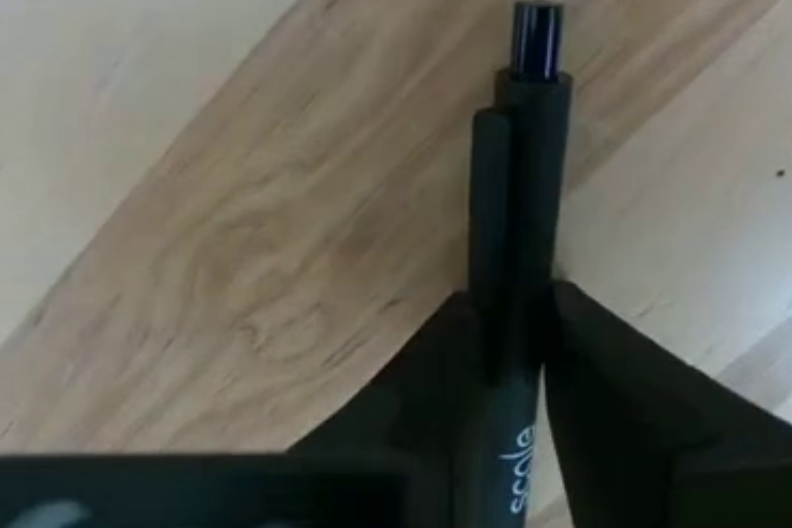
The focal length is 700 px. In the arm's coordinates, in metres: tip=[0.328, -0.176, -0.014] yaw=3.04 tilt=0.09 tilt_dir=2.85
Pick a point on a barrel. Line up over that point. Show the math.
Barrel: at (507, 308)
Going straight down, the gripper lands at: (509, 317)
Offset right in the picture: about -0.003 m
Offset up in the picture: about 0.007 m
Picture right, in the arm's axes = (cos(yaw), sin(yaw)) = (cos(3.04), sin(3.04)) = (-0.995, 0.101)
Picture up, in the arm's axes = (-sin(yaw), cos(yaw)) = (-0.101, -0.995)
Move = offset right * picture right + offset up * picture up = -0.003 * (-0.995, 0.101) + 0.007 * (-0.101, -0.995) = (0.002, -0.007) m
Goal = tip + move = (0.328, -0.176) + (0.002, -0.007) = (0.330, -0.183) m
Distance to move = sqrt(0.002^2 + (-0.007)^2) = 0.007 m
Lined up already (within 0.02 m)? 0.007 < 0.02, so yes
